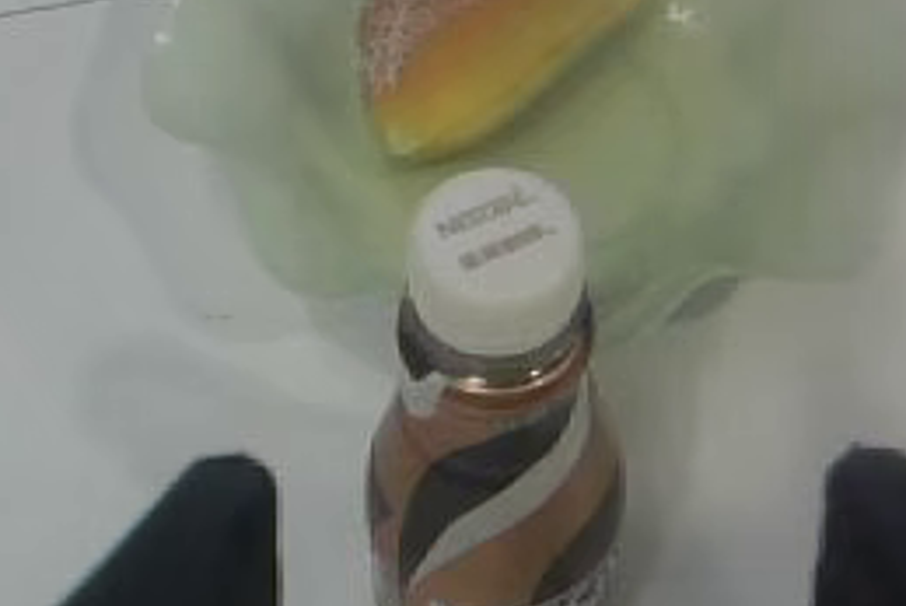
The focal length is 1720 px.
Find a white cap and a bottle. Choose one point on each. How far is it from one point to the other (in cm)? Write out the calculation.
White cap: at (494, 250), depth ≈ 30.1 cm
Bottle: at (494, 467), depth ≈ 33.3 cm
Offset across the image ≈ 4.4 cm
Depth offset = 33.3 − 30.1 = 3.2 cm
Straight-line distance = √(offset across the image² + depth offset²) = √(4.4² + 3.2²) = 5.4 cm
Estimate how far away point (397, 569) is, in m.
0.36
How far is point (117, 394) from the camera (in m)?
0.47
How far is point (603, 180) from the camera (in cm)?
51.5
